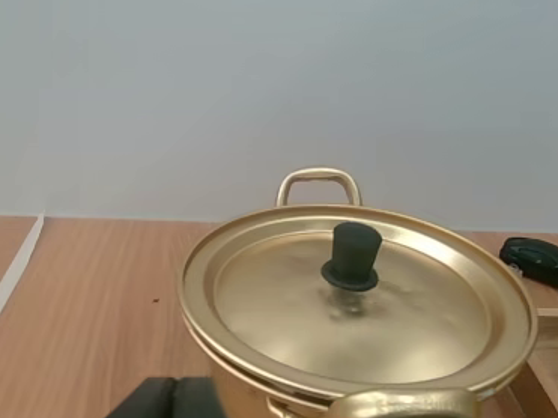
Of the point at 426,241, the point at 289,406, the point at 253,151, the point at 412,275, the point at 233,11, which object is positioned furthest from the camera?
the point at 253,151

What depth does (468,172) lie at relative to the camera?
19.72 inches

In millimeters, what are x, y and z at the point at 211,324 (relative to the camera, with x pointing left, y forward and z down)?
(30, 253, 50)

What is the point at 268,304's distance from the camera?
27.2 centimetres

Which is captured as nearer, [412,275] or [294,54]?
[412,275]

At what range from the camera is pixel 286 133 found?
1.555 ft

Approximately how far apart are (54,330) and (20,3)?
0.233 m

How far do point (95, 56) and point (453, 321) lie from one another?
0.317 m

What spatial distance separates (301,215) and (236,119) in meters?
0.138

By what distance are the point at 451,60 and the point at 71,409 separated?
1.180 ft

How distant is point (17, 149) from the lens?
0.463m

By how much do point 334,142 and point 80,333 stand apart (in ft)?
0.811

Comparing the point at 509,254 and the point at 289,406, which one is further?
the point at 509,254

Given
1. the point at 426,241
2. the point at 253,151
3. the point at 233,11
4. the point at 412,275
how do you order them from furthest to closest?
the point at 253,151
the point at 233,11
the point at 426,241
the point at 412,275

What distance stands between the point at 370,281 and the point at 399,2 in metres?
0.240

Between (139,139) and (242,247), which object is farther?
(139,139)

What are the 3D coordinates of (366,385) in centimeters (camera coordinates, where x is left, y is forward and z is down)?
(-3.3, 22.3, 6.8)

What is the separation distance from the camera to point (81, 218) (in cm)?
49.3

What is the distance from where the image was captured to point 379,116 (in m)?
0.474

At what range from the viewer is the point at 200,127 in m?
0.467

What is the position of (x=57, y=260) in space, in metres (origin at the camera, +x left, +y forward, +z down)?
(0.166, 0.429, 0.039)

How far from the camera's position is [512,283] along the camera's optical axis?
302 millimetres

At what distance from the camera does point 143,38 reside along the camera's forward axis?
432 mm
